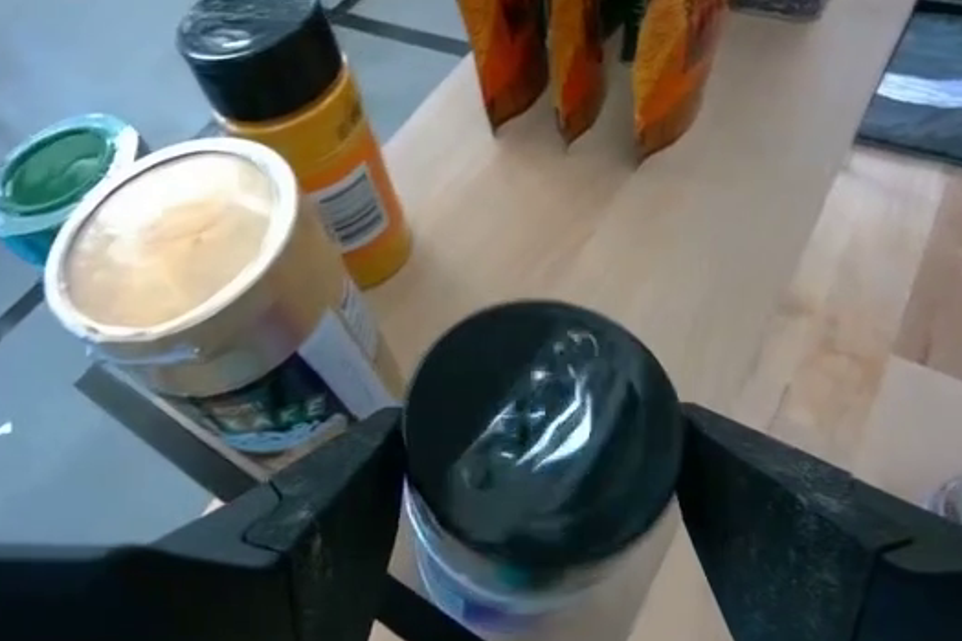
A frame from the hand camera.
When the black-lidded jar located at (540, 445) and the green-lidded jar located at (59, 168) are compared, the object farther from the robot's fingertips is the green-lidded jar.
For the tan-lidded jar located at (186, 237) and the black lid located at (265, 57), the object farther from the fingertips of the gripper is the black lid.
